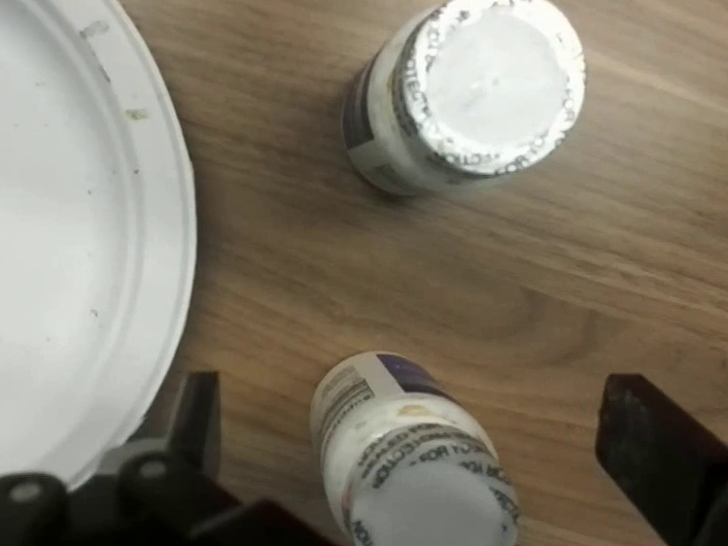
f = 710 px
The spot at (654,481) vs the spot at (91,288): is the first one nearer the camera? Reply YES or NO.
YES
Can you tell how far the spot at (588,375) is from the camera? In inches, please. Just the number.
10.3
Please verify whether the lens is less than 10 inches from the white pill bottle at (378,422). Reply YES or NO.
YES
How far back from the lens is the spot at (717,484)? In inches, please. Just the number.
5.0
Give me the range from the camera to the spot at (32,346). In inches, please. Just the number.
9.0
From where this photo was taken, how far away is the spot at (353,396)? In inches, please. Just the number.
8.0
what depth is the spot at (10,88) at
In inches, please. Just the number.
8.6
